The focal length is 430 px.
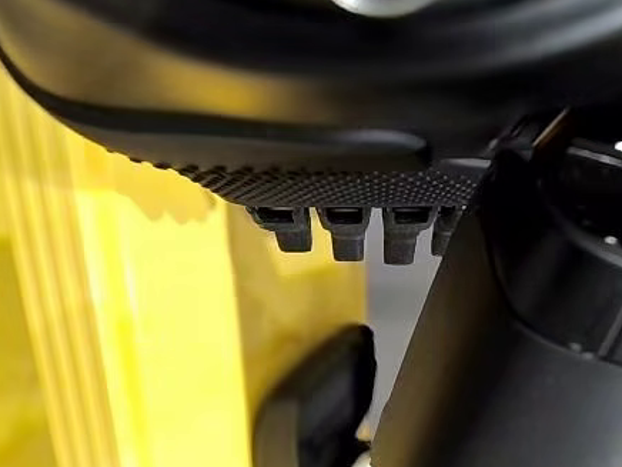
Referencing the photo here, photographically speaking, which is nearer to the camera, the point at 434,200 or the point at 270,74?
the point at 270,74

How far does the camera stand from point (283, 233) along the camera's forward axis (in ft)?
0.465

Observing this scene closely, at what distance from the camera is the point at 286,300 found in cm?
37.2

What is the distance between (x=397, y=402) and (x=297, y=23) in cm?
6.4

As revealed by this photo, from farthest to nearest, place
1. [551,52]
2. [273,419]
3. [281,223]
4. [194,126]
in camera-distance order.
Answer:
1. [273,419]
2. [281,223]
3. [194,126]
4. [551,52]

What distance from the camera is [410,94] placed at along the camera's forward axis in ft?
0.166

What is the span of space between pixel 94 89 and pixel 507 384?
0.065m

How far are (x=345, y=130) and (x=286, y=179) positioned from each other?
2.6cm

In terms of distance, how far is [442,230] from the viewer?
0.472ft

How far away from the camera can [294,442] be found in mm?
313

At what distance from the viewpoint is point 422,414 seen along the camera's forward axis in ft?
0.220

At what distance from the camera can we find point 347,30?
0.154 ft

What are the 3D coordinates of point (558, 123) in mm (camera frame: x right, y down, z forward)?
(31, -14, 53)

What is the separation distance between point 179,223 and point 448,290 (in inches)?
8.18

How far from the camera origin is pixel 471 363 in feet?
0.189

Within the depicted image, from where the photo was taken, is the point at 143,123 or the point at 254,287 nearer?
the point at 143,123

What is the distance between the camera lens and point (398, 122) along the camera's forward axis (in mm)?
55

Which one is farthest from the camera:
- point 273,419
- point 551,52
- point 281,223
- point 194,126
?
point 273,419

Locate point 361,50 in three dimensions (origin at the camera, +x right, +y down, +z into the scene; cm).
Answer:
(0.6, -1.9, 4.8)

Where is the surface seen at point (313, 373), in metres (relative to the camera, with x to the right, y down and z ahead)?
(0.001, 0.120, 0.364)

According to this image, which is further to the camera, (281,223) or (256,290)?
(256,290)

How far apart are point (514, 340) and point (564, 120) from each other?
29mm

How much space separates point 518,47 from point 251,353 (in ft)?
0.996
